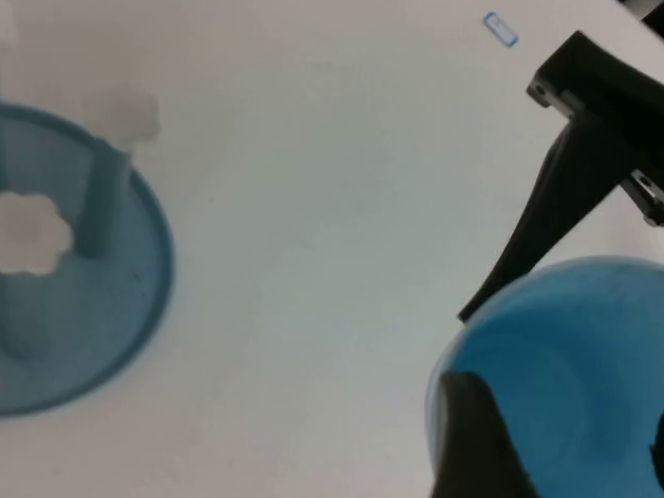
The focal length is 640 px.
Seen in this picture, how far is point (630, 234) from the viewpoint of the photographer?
642mm

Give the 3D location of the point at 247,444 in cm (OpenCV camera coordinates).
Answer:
(-5.4, 12.6, 41.4)

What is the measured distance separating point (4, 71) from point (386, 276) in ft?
1.038

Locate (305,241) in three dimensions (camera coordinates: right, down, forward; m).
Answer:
(-0.020, -0.006, 0.492)

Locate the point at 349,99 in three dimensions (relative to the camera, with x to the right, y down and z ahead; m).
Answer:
(0.016, -0.132, 0.569)

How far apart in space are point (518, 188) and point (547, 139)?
0.083m

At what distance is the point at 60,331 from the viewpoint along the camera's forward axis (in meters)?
0.395

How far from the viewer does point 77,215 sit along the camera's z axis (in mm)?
426

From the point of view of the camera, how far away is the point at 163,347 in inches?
16.54

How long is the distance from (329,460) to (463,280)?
0.626ft

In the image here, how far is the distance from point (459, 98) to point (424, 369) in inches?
11.03

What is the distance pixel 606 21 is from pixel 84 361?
715 millimetres

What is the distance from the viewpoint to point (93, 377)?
0.392 m

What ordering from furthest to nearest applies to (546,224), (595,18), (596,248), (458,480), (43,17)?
(595,18) → (596,248) → (43,17) → (546,224) → (458,480)

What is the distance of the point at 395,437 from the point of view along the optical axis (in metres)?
0.454

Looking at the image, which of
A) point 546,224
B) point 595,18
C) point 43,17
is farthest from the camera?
point 595,18

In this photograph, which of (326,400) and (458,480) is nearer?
(458,480)

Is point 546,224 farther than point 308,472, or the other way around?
point 308,472

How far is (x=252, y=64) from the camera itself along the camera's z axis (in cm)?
54.9

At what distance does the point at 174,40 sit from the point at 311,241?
0.202 meters

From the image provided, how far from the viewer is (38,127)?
0.449 metres

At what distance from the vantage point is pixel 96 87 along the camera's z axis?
18.99 inches

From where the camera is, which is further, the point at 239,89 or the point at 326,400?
the point at 239,89
